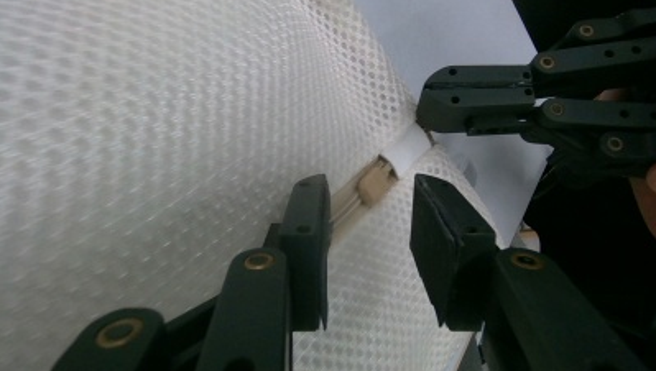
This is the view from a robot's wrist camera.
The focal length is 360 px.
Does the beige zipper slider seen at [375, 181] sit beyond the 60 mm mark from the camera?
yes

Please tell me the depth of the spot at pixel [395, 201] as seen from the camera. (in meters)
Depth: 0.140 m.

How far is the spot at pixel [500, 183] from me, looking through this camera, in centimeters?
21.7 cm or so.

